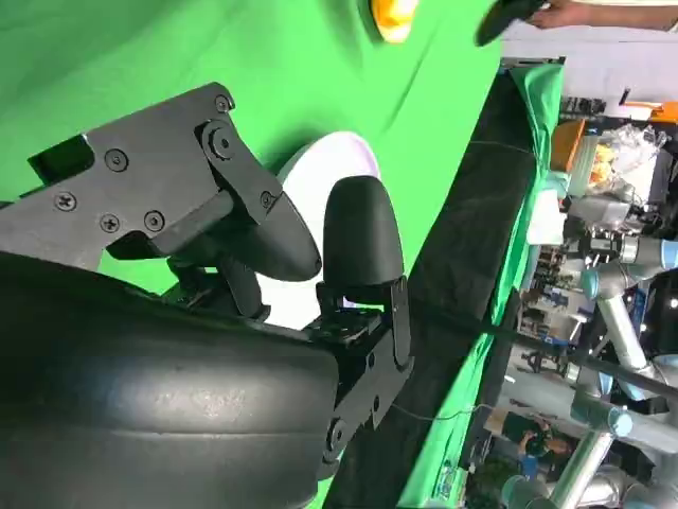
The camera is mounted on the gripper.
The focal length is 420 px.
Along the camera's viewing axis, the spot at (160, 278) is twenty-two centimetres out.
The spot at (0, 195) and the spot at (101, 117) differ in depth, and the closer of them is the spot at (0, 195).
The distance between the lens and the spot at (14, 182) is fifteen centimetres.
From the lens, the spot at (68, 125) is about seventeen centimetres away.
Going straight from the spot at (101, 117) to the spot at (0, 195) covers five centimetres.
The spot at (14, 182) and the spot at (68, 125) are three centimetres apart.
